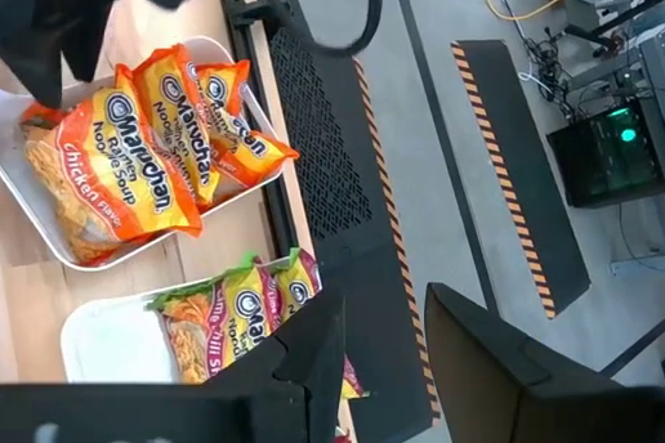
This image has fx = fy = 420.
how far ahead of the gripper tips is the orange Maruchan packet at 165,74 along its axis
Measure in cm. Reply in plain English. Moving straight along its axis, the tool tip reaches the level of the orange Maruchan packet at 165,74 after 25.7 centimetres.
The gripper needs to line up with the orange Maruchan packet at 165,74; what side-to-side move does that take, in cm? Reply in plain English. The off-center distance of the orange Maruchan packet at 165,74 from the gripper centerline is 15.5 centimetres to the left.
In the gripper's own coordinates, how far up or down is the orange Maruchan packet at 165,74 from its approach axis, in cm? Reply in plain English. In the gripper's frame, the vertical correction needed to align with the orange Maruchan packet at 165,74 is 5.8 centimetres up.
